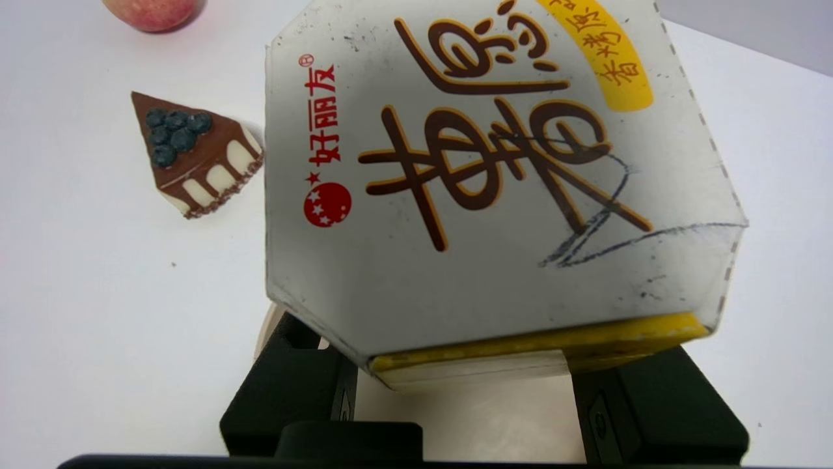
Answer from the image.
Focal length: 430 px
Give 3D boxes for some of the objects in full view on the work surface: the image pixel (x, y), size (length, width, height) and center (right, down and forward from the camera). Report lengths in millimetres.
- chocolate cake slice: [199, 158]; [88, 66, 53]; [-169, -52, 309] mm

